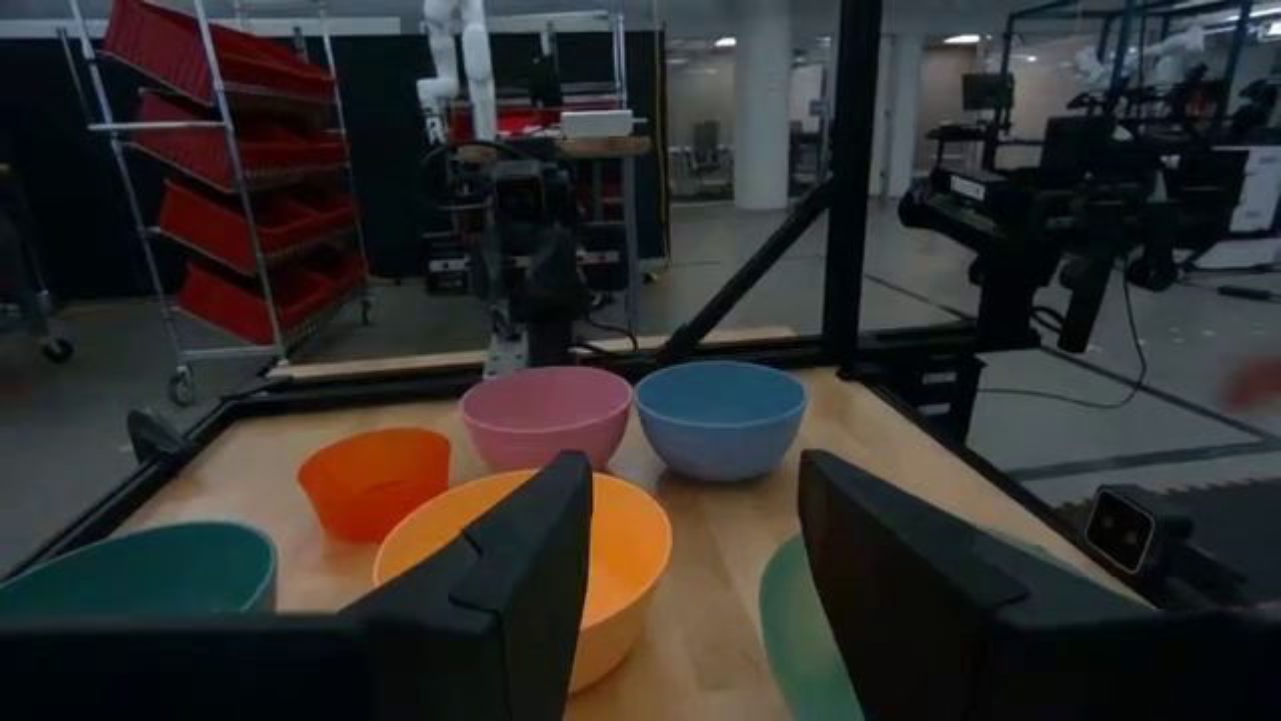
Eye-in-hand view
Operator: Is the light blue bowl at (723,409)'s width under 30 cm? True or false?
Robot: True
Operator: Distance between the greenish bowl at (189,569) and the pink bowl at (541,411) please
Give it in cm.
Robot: 31.3
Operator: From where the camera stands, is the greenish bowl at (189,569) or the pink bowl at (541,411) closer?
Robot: greenish bowl
